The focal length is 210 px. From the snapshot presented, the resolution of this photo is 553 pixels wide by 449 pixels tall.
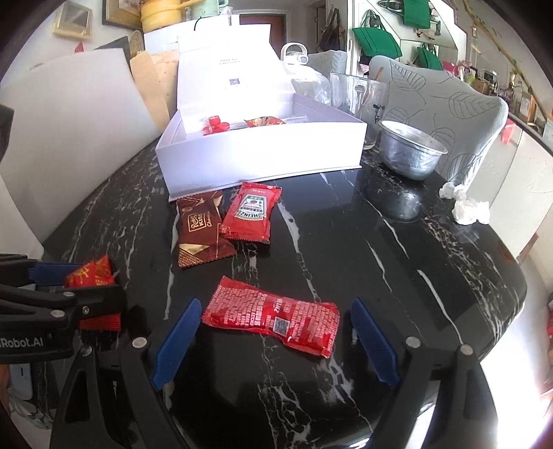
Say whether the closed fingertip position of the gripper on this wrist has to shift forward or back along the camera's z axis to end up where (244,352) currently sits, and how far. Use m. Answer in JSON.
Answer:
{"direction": "back", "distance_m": 0.026}

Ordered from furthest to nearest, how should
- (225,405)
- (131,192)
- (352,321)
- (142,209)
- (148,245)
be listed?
(131,192) > (142,209) > (148,245) > (352,321) > (225,405)

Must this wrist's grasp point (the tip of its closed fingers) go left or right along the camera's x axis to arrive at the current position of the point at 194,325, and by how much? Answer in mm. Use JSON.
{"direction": "left", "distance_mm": 44}

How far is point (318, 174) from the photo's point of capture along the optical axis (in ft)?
0.738

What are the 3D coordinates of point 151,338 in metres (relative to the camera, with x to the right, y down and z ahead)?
(-0.051, 0.041, 0.070)

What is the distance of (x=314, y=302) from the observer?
0.124 m

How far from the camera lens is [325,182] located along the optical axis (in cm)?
21.2

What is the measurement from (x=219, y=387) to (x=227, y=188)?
175 millimetres

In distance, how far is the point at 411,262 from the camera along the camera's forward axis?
0.462ft

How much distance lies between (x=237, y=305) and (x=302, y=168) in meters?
0.162

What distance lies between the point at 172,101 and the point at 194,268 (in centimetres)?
41.5

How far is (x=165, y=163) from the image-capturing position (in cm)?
16.7

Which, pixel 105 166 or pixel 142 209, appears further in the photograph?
pixel 105 166

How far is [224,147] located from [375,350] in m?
0.188

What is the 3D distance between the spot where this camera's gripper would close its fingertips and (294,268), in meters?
0.024

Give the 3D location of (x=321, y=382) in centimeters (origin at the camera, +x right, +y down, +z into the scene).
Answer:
(2.4, 7.5, 9.1)

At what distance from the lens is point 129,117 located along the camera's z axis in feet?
0.908

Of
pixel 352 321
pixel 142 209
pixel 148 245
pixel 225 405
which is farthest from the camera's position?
pixel 142 209

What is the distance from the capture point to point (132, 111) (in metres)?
0.280

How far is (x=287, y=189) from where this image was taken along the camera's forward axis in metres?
0.204

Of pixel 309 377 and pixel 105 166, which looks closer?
pixel 309 377

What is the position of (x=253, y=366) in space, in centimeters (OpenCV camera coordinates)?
(-1.2, 6.8, 9.8)

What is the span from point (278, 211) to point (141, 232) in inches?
5.05

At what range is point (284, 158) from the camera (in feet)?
0.667

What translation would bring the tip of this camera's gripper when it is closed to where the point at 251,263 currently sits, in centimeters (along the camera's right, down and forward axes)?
(-1.7, -2.0, 1.6)

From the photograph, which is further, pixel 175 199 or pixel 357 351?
pixel 175 199

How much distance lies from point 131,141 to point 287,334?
1.309 ft
